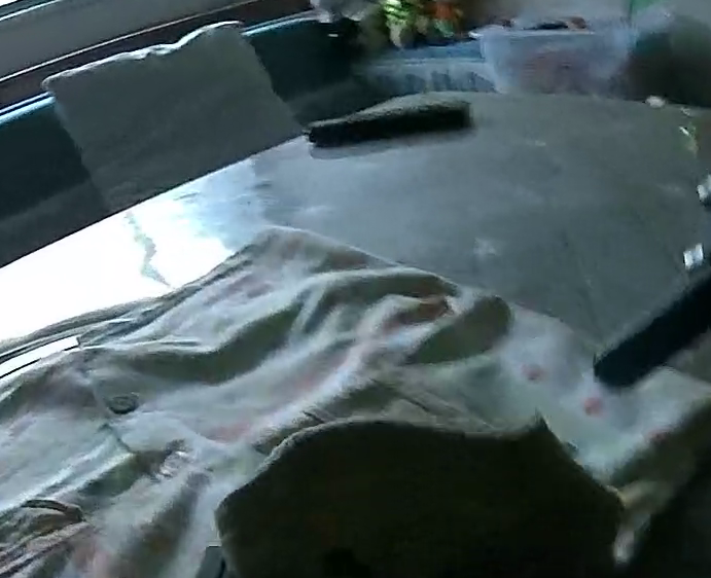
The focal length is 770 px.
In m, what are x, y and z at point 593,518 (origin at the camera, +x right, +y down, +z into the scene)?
(0.059, 0.054, 0.174)

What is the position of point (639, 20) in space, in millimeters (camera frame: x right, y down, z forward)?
(658, -628, 1600)

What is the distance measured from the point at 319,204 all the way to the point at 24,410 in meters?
0.28

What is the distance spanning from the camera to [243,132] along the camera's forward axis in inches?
80.55

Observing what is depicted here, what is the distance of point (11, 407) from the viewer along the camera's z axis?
0.37 m

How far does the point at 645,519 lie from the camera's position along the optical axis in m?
0.21

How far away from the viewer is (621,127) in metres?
0.62

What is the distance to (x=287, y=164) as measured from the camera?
27.82 inches

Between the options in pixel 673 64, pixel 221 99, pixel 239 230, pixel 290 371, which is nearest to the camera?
pixel 290 371

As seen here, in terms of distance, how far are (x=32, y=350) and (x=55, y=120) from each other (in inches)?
64.18

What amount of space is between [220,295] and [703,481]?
29.1cm

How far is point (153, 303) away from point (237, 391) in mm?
140

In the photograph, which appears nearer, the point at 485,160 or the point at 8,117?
the point at 485,160

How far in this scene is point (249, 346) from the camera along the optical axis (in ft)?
1.22

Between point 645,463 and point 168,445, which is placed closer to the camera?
point 645,463

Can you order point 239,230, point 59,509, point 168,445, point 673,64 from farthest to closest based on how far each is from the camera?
point 673,64
point 239,230
point 168,445
point 59,509

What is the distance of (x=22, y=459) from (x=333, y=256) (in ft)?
0.66

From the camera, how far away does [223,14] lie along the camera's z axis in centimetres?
263.7

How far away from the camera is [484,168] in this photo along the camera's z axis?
577 mm

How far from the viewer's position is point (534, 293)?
0.37m

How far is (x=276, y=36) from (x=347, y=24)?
23.7 cm

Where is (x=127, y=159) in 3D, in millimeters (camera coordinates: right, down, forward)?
(-587, -346, 1914)

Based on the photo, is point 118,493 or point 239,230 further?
point 239,230
